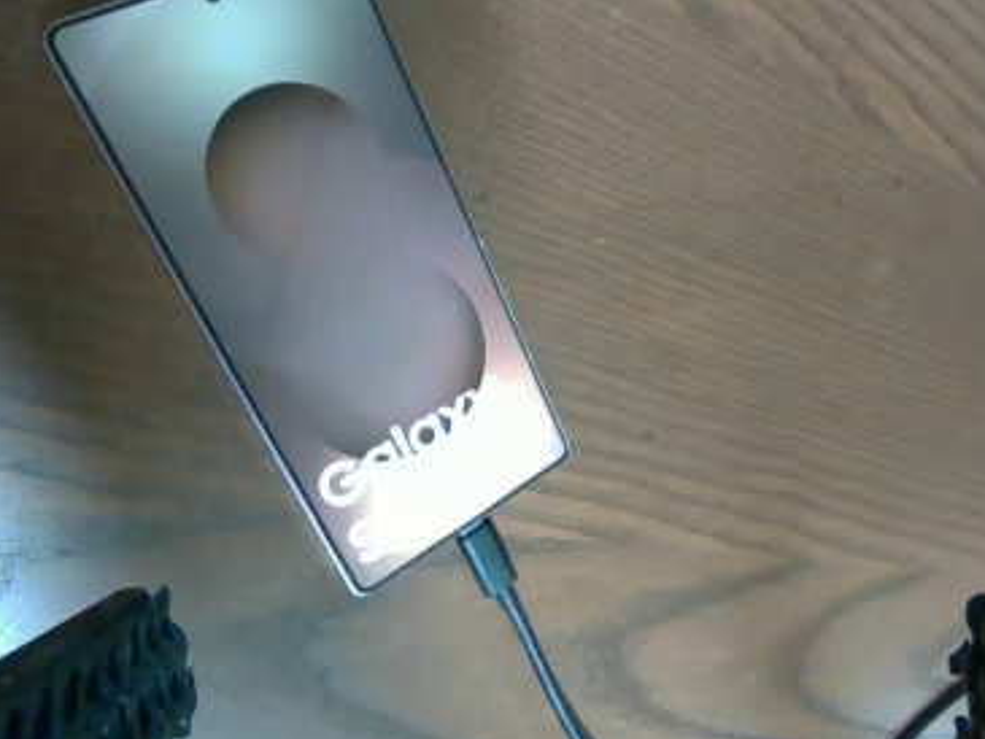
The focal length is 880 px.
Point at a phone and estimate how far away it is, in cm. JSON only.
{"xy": [233, 74], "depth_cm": 21.6}
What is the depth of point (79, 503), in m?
0.210
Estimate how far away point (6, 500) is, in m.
0.202
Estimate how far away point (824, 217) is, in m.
0.349
